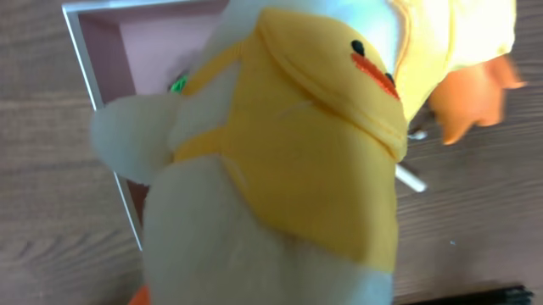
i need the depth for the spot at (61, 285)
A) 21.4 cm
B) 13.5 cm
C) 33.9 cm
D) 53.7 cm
C
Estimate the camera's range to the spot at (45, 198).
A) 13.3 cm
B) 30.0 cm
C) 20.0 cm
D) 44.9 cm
B
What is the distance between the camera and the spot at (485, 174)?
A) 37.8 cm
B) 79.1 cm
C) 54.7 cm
A
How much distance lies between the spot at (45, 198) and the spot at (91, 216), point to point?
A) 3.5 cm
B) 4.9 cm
B
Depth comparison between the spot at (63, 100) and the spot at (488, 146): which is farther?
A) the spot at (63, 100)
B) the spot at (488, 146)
B
